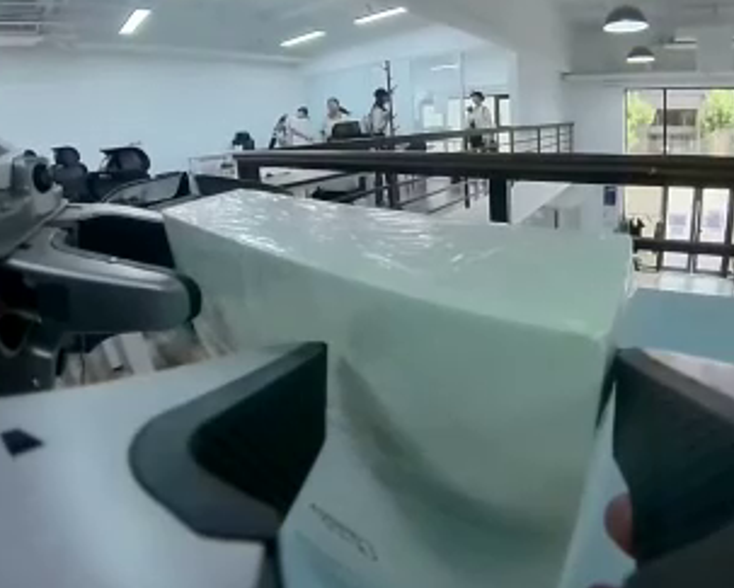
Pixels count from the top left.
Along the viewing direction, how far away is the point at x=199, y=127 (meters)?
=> Approx. 6.099 meters.
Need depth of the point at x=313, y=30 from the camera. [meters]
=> Approx. 5.686 meters.
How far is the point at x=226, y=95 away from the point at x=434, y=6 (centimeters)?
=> Approx. 486.9 centimeters.
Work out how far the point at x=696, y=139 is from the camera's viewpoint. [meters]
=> Approx. 4.331 meters.
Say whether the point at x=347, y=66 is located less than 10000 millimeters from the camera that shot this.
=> Yes.
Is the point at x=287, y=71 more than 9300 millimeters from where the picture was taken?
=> No.
